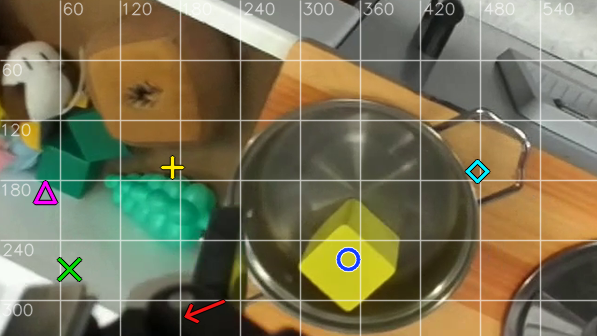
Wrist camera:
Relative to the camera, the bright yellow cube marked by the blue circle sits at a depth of 27.7 centimetres.
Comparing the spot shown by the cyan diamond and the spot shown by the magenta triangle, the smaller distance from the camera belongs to the spot shown by the cyan diamond.
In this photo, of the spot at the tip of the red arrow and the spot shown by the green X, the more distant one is the spot shown by the green X.
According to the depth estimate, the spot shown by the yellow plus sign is 41.8 centimetres from the camera.
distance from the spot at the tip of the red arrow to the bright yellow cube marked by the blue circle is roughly 17.6 centimetres
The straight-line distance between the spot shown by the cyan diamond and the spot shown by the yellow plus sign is 20.2 centimetres.
